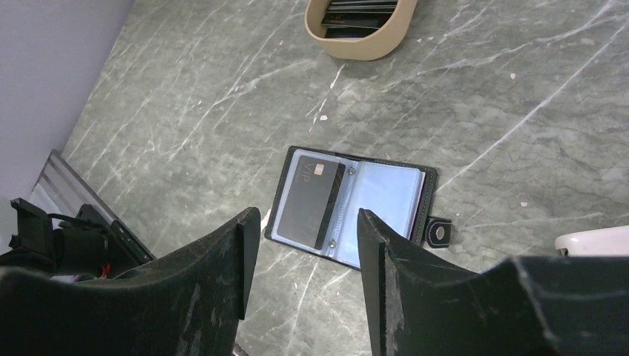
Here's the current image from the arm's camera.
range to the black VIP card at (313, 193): 32 cm
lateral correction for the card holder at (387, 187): right
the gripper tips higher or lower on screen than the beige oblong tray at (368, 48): lower
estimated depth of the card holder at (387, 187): 29 cm
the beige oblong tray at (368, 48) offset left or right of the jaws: 5 cm right
